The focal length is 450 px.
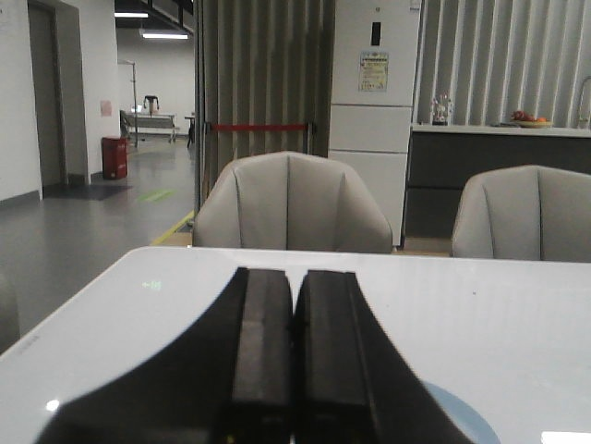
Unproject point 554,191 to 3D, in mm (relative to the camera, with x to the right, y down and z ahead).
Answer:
(627, -26, 1108)

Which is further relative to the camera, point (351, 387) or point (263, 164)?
point (263, 164)

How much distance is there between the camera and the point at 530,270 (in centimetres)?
85.9

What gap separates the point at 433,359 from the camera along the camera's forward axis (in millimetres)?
539

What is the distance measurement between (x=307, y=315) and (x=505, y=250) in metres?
1.11

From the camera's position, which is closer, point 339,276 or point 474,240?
point 339,276

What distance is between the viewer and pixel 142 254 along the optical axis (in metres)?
0.88

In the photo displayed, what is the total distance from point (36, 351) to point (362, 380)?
56.8cm

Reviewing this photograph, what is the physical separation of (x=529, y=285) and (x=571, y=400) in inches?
13.60

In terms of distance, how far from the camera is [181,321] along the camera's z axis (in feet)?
2.02

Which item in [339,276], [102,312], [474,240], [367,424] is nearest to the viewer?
[367,424]

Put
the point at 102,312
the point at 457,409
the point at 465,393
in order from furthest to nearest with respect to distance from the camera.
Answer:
the point at 102,312 > the point at 465,393 > the point at 457,409

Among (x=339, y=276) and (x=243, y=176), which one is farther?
(x=243, y=176)

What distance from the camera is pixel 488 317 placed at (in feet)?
2.15

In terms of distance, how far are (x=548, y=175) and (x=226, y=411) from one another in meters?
1.24

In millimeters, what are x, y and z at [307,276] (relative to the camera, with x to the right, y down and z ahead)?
(3, 18, 110)

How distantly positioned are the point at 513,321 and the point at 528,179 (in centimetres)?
59.5

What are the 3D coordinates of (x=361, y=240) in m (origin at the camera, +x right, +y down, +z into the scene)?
(0.164, 0.096, 1.136)

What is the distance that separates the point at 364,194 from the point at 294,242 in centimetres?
22.7

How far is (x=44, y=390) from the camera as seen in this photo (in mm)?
458

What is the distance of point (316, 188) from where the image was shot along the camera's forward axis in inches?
47.61

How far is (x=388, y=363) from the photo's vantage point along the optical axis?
0.08 m

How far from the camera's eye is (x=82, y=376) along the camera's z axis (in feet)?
1.59
